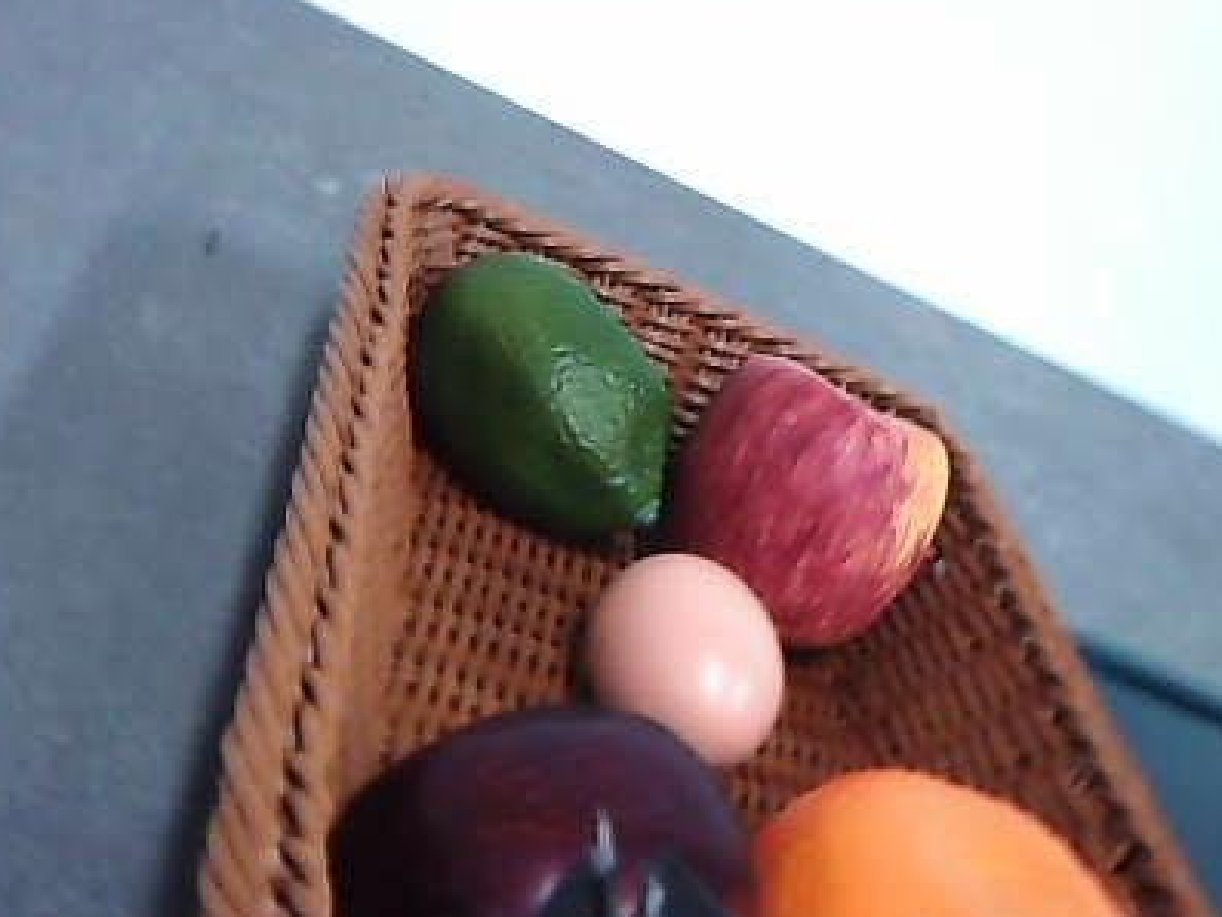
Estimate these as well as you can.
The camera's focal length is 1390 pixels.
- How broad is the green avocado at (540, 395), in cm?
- ~8.1 centimeters
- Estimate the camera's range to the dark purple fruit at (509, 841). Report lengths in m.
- ~0.201 meters
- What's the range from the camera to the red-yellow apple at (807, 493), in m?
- ~0.348 meters
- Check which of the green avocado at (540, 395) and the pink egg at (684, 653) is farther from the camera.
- the green avocado
